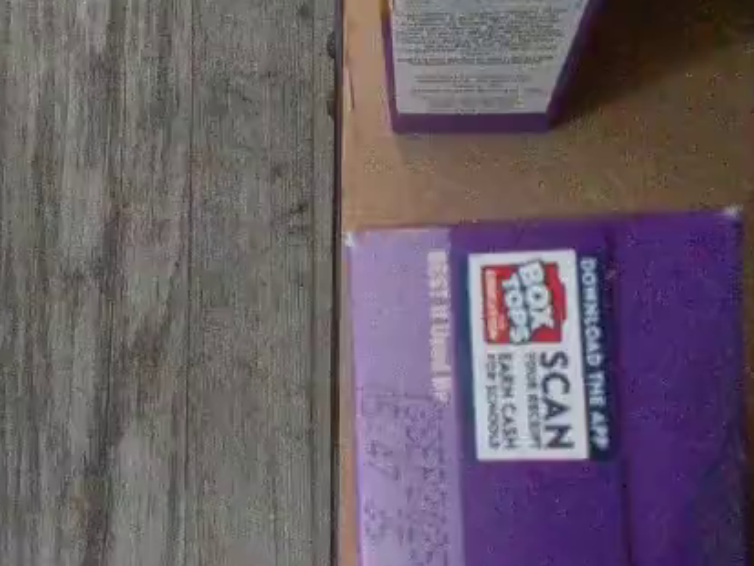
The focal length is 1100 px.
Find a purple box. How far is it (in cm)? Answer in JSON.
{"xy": [552, 371], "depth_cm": 12.9}
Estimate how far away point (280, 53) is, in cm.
42.4
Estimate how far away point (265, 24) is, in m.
0.426
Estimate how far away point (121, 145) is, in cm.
42.9
